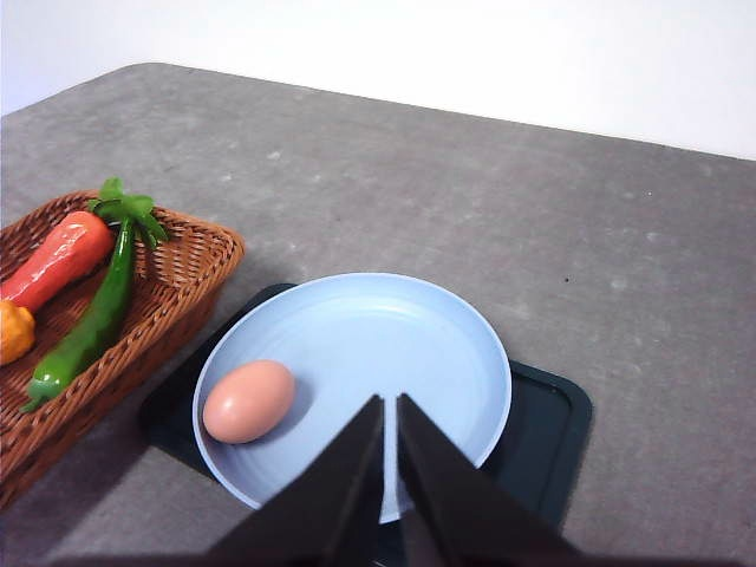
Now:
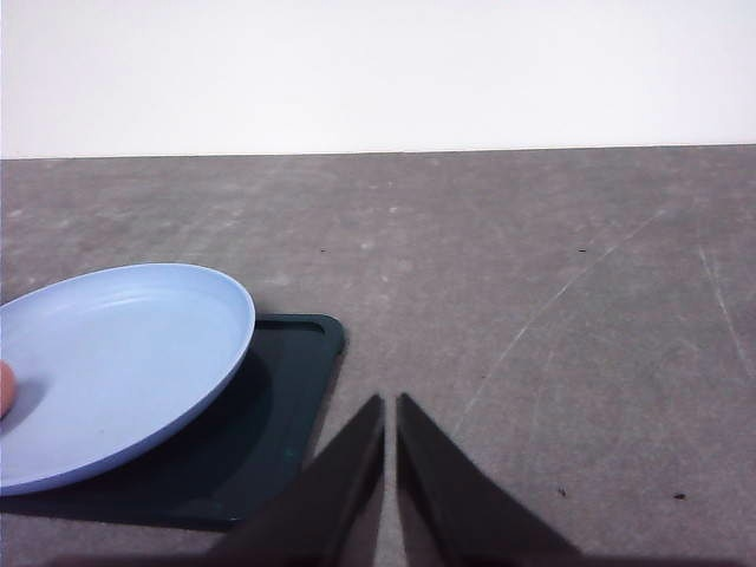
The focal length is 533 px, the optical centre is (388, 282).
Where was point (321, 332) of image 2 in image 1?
[568, 405]
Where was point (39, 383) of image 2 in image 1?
[308, 384]
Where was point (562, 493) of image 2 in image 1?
out of view
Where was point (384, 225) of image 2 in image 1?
[639, 258]
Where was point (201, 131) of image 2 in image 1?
[447, 85]
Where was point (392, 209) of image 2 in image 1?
[651, 236]
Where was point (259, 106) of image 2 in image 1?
[515, 69]
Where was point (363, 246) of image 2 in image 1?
[613, 285]
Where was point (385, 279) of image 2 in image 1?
[638, 342]
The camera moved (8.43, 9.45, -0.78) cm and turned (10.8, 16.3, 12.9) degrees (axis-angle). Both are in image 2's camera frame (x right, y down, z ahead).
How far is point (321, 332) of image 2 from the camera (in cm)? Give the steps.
Same point in image 1: (568, 405)
Lens distortion: small
Corrected for the turn = (568, 405) rotated by (-10.8, -16.3, -12.9) degrees = (450, 478)
Parallax in y = 478 − 332 = 146 px
Pixels from centre = 478 − 282 = 196 px
Depth = (focal length × move down − pixels from centre × move ahead) / parallax = (533 × 9.45 − 196 × (-0.78)) / 146 = (5036.85 − (-152.88)) / 146 = 5189.73 / 146 = 35.5 cm
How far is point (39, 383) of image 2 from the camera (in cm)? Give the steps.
Same point in image 1: (308, 384)
Lens distortion: small
Corrected for the turn = (308, 384) rotated by (-10.8, -16.3, -12.9) degrees = (174, 544)
Parallax in y = 544 − 383 = 161 px
Pixels from centre = 544 − 282 = 262 px
Depth = (focal length × move down − pixels from centre × move ahead) / parallax = (533 × 9.45 − 262 × (-0.78)) / 161 = (5036.85 − (-204.36)) / 161 = 5241.21 / 161 = 32.6 cm
